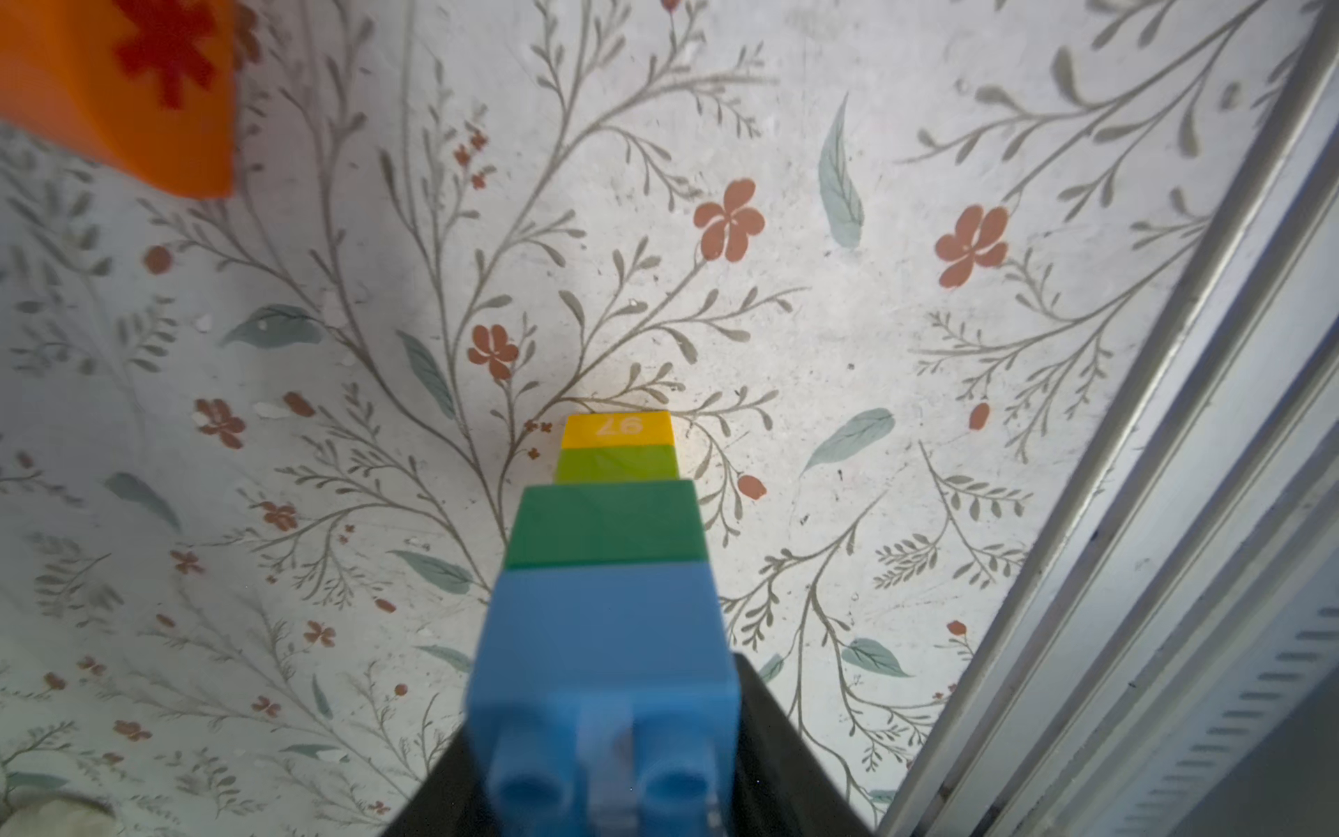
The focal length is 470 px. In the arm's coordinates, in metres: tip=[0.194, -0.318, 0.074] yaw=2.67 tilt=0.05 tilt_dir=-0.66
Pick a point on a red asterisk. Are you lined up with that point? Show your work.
Red asterisk: pixel (169, 45)
Where the gripper would land: (647, 485)
Gap right in the picture ~ -0.095 m
Gap up in the picture ~ 0.109 m
Picture right, in the arm's axes = (cos(yaw), sin(yaw)) = (cos(2.67), sin(2.67)) = (-0.891, 0.454)
Picture up, in the arm's axes = (-sin(yaw), cos(yaw)) = (-0.454, -0.891)
Move = gap right * picture right + gap up * picture up = -0.095 * (-0.891, 0.454) + 0.109 * (-0.454, -0.891) = (0.035, -0.140) m
New position = tip + move = (0.194, -0.318) + (0.035, -0.140) = (0.229, -0.458) m
Distance to move = sqrt(0.035**2 + (-0.140)**2) = 0.144 m
Lined up (within 0.02 m)? 0.144 >= 0.02, so no
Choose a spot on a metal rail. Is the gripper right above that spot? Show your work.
Metal rail: pixel (1160, 435)
Where the gripper would land: (647, 485)
Gap right in the picture ~ 0.153 m
Gap up in the picture ~ 0.021 m
Picture right, in the arm's axes = (cos(yaw), sin(yaw)) = (cos(2.67), sin(2.67)) = (-0.891, 0.454)
Picture up, in the arm's axes = (-sin(yaw), cos(yaw)) = (-0.454, -0.891)
Move = gap right * picture right + gap up * picture up = 0.153 * (-0.891, 0.454) + 0.021 * (-0.454, -0.891) = (-0.146, 0.051) m
New position = tip + move = (0.194, -0.318) + (-0.146, 0.051) = (0.048, -0.267) m
Distance to move = sqrt((-0.146)**2 + 0.051**2) = 0.155 m
Lined up (within 0.02 m)? 0.155 >= 0.02, so no
